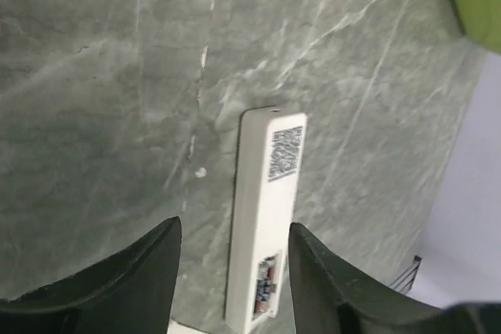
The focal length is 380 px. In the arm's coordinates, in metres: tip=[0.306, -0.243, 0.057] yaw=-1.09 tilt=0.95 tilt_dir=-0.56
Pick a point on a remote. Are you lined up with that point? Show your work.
Remote: at (268, 192)
Spot straight below the gripper: (161, 193)
Gap right in the image ≈ 0.054 m
Gap up in the image ≈ -0.013 m
Image right, in the arm's axes = (cos(yaw), sin(yaw)) = (cos(-1.09), sin(-1.09)) = (0.462, -0.887)
Image up, in the arm's axes = (-sin(yaw), cos(yaw)) = (0.887, 0.462)
Move = gap right × image right + gap up × image up = 0.054 × (0.462, -0.887) + (-0.013) × (0.887, 0.462) = (0.013, -0.054) m
New position = tip + move = (0.306, -0.243) + (0.013, -0.054) = (0.319, -0.297) m
Length of the move = √(0.013² + (-0.054)²) = 0.056 m
Lined up (within 0.02 m)? 0.056 ≥ 0.02, so no
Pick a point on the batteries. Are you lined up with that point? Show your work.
Batteries: at (266, 282)
Spot straight below the gripper: (161, 193)
Gap right in the image ≈ 0.061 m
Gap up in the image ≈ -0.082 m
Image right, in the arm's axes = (cos(yaw), sin(yaw)) = (cos(-1.09), sin(-1.09)) = (0.462, -0.887)
Image up, in the arm's axes = (-sin(yaw), cos(yaw)) = (0.887, 0.462)
Move = gap right × image right + gap up × image up = 0.061 × (0.462, -0.887) + (-0.082) × (0.887, 0.462) = (-0.045, -0.092) m
New position = tip + move = (0.306, -0.243) + (-0.045, -0.092) = (0.261, -0.335) m
Length of the move = √((-0.045)² + (-0.092)²) = 0.102 m
Lined up (within 0.02 m)? 0.102 ≥ 0.02, so no
